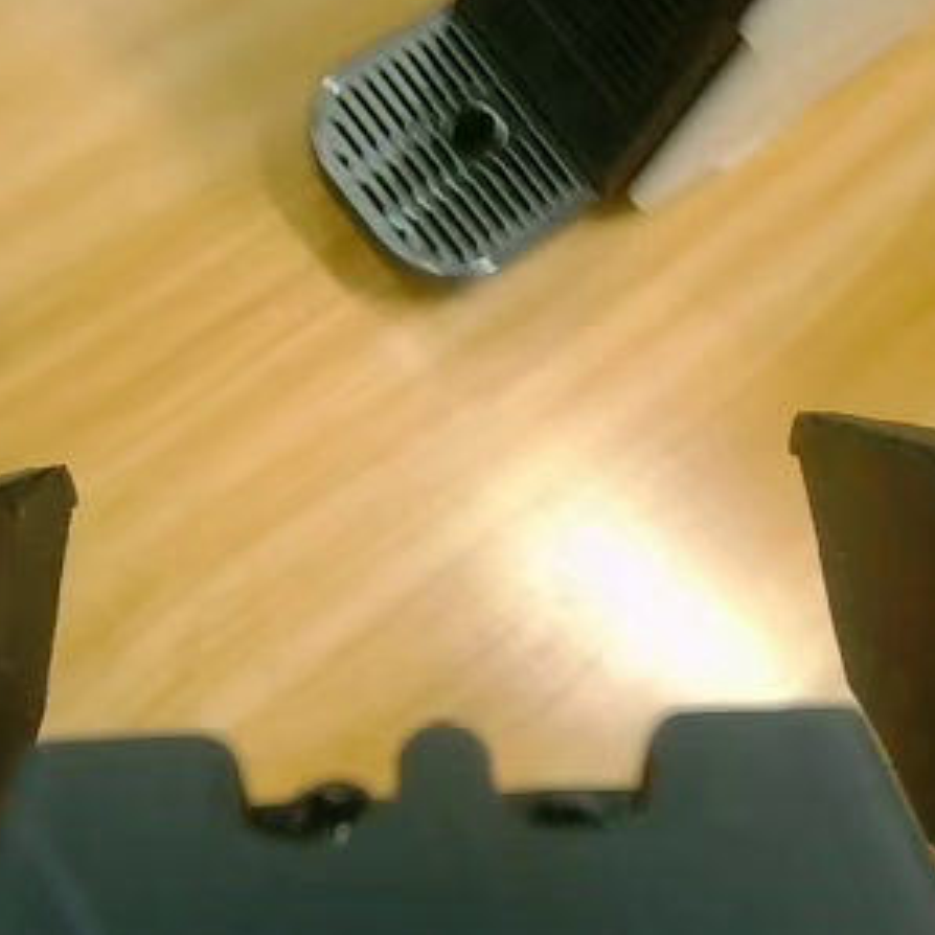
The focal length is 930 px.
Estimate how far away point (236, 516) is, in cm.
30.3
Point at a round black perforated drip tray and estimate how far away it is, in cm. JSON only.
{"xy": [425, 145], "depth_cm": 30.9}
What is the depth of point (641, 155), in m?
0.304
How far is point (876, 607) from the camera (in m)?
0.102
